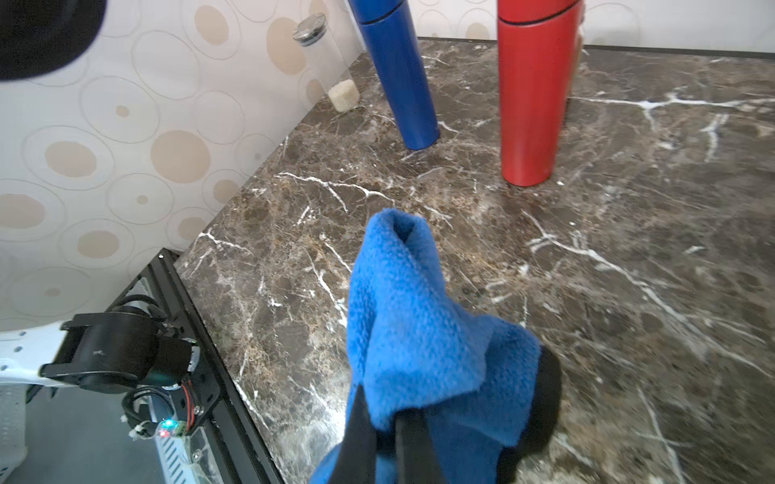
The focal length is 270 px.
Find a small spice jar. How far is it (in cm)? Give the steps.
Location: (313, 36)
Endpoints: (315, 69), (342, 57)
Size in the image = √((342 - 315)² + (69 - 57)²) = 30 px
Actual size ≈ 5.8 cm
Distance from the camera = focal length × actual size / size in the image = 270 × 5.8 / 30 = 52.2 cm
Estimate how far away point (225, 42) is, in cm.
55.3
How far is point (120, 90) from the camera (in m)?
0.475
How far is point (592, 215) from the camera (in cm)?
31.4
